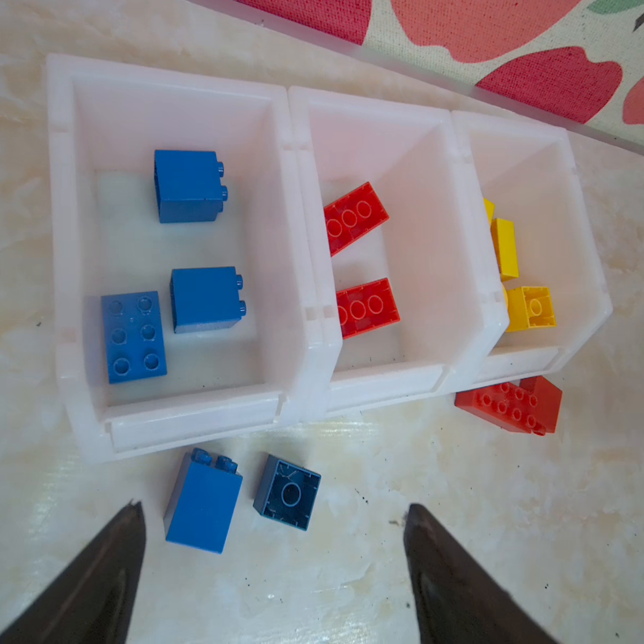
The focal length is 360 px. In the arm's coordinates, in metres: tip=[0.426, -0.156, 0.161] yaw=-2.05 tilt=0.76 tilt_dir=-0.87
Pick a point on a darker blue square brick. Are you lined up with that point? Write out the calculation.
Darker blue square brick: pixel (288, 493)
Going straight down, the gripper lands at: (205, 458)
Error right in the picture ≈ 0.055 m
Error up in the picture ≈ -0.025 m
Picture right, in the arm's axes = (cos(yaw), sin(yaw)) = (cos(-2.05), sin(-2.05)) = (-0.461, -0.887)
Picture up, in the arm's axes = (-sin(yaw), cos(yaw)) = (0.887, -0.461)
Move = error right * picture right + error up * picture up = 0.055 * (-0.461, -0.887) + (-0.025) * (0.887, -0.461) = (-0.048, -0.037) m
New position = tip + move = (0.426, -0.156) + (-0.048, -0.037) = (0.378, -0.193) m
Distance to move = sqrt((-0.048)^2 + (-0.037)^2) = 0.061 m
Lined up (within 0.02 m)? 0.061 >= 0.02, so no
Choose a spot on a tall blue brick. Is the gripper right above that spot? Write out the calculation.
Tall blue brick: pixel (204, 510)
Going straight down, the gripper lands at: (205, 458)
Error right in the picture ≈ -0.001 m
Error up in the picture ≈ -0.025 m
Picture right, in the arm's axes = (cos(yaw), sin(yaw)) = (cos(-2.05), sin(-2.05)) = (-0.461, -0.887)
Picture up, in the arm's axes = (-sin(yaw), cos(yaw)) = (0.887, -0.461)
Move = error right * picture right + error up * picture up = -0.001 * (-0.461, -0.887) + (-0.025) * (0.887, -0.461) = (-0.022, 0.012) m
New position = tip + move = (0.426, -0.156) + (-0.022, 0.012) = (0.404, -0.144) m
Distance to move = sqrt((-0.022)^2 + 0.012^2) = 0.025 m
Lined up (within 0.02 m)? 0.025 >= 0.02, so no
